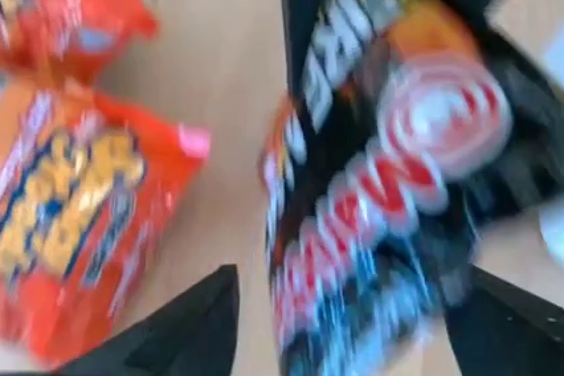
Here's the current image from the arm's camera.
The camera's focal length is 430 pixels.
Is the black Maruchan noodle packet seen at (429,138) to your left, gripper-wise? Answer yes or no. no
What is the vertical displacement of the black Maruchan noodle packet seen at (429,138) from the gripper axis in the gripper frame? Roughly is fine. up: 41 millimetres
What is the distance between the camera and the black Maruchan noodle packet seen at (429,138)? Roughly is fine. 79 millimetres
